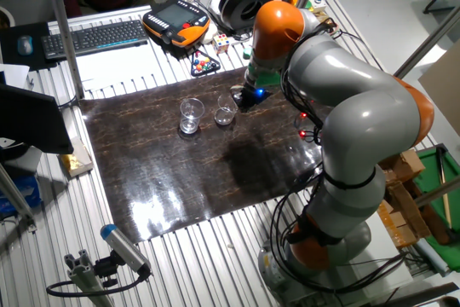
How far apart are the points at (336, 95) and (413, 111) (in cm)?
16.5
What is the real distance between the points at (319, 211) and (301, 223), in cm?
6.9
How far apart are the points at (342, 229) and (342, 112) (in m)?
0.303
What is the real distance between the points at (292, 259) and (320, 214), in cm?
15.8
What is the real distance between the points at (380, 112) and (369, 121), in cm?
2.9
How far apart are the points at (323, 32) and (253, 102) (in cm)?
38.2
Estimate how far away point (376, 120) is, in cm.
69.6
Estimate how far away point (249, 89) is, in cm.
120.4
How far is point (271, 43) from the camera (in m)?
0.984
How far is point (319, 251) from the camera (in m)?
0.931
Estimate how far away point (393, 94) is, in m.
0.723
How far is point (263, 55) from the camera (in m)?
1.038
